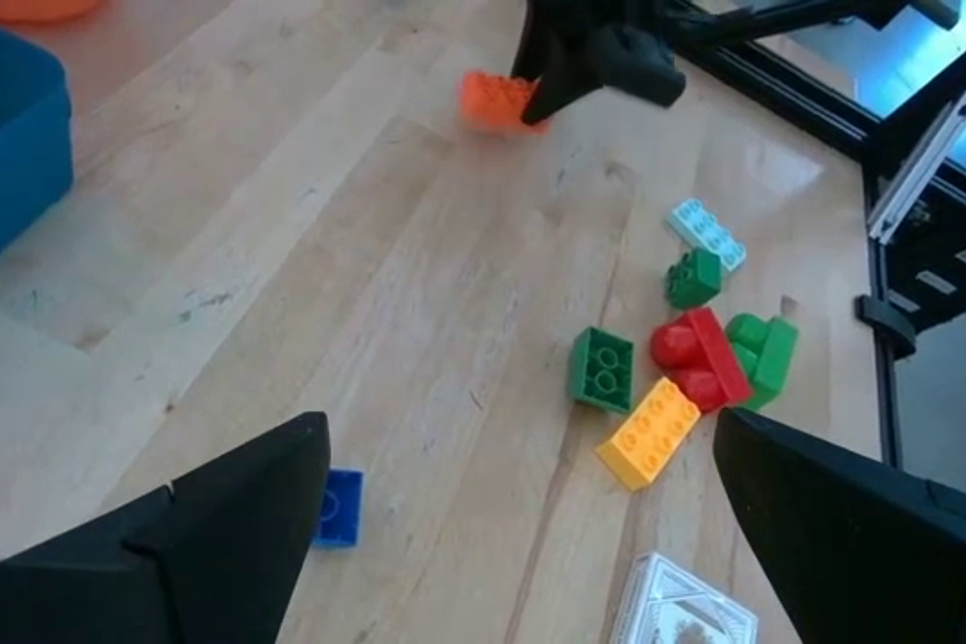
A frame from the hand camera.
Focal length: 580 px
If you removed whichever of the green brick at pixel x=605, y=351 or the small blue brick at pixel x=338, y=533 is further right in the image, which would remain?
the small blue brick
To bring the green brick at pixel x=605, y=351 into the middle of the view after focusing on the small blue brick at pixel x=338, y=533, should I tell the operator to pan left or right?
right
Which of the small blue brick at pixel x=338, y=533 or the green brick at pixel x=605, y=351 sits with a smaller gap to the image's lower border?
the small blue brick
